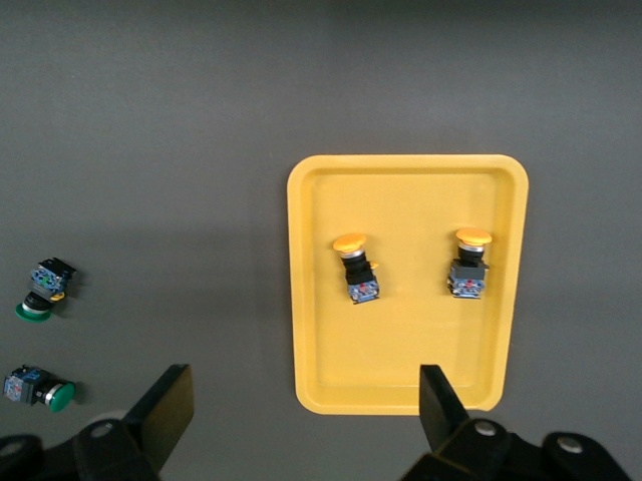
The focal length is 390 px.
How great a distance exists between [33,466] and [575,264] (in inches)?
21.29

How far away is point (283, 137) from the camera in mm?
450

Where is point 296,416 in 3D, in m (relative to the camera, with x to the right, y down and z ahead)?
(-0.039, 0.249, 0.552)

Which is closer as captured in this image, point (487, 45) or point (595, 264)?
point (487, 45)

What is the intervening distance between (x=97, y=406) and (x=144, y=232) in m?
0.281

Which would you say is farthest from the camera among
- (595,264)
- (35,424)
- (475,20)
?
(35,424)

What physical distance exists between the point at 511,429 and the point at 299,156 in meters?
0.477

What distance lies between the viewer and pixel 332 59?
1.397 feet

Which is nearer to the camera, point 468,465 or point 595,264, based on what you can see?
point 468,465

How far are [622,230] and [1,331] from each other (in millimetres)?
821

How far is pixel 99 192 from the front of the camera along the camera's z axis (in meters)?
0.476

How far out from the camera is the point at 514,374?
520 millimetres

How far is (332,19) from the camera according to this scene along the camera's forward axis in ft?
1.363

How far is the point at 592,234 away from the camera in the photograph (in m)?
0.466

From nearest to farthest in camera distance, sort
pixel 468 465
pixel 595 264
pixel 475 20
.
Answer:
1. pixel 468 465
2. pixel 475 20
3. pixel 595 264

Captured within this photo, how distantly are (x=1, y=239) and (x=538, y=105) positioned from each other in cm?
67.6

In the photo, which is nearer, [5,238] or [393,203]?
[393,203]

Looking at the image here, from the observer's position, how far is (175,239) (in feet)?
1.602

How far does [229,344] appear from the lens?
1.722 feet

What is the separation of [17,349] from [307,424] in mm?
422

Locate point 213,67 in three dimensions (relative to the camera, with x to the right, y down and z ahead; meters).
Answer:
(-0.124, -0.196, 0.433)

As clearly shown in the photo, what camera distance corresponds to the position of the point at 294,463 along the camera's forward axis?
0.574 metres

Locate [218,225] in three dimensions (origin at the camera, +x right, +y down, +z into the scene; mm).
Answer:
(-131, -20, 481)
